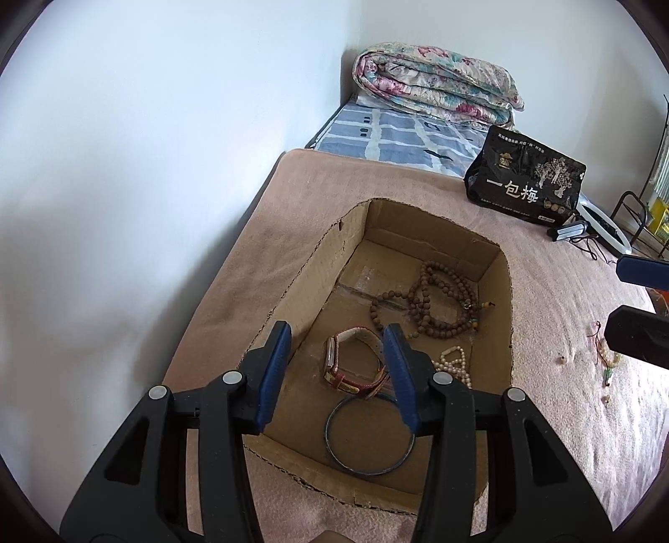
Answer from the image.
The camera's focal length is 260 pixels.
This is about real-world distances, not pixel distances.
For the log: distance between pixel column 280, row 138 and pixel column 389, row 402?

roughly 44.5 centimetres

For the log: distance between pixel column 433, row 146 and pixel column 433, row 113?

roughly 42.6 centimetres

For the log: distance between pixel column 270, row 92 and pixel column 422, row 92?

roughly 77.4 centimetres

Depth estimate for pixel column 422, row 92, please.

roughly 81.8 centimetres

